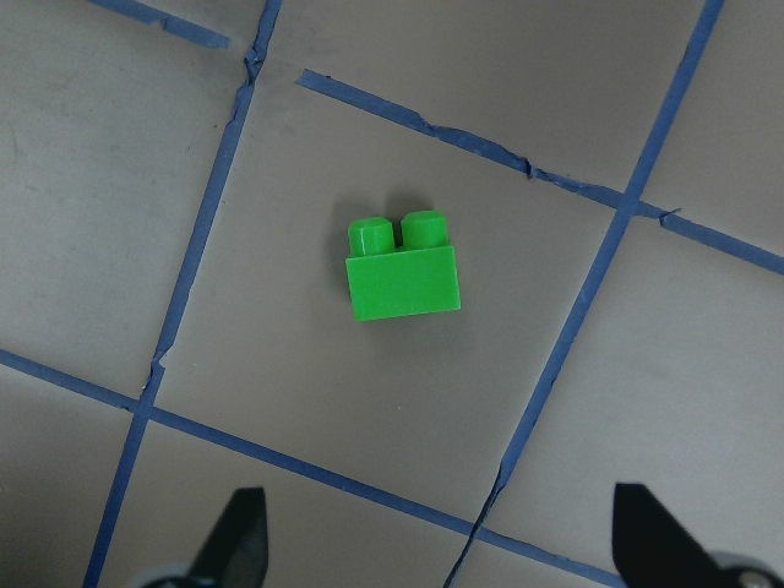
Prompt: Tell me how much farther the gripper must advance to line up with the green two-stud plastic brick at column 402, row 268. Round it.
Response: about 17cm

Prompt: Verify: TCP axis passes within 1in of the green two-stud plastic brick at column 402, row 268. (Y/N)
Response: N

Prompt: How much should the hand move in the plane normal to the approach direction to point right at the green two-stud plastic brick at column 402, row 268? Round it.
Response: left: 1cm and up: 6cm

